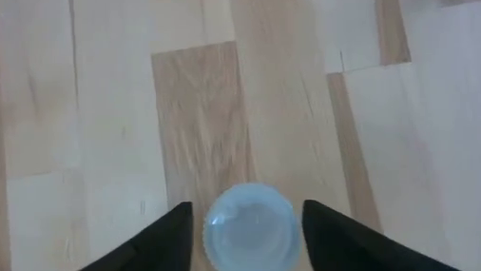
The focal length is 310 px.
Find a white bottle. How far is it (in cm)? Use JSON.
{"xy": [252, 236], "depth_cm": 9.5}
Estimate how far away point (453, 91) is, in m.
0.155
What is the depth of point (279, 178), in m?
0.156
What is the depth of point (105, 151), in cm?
16.5
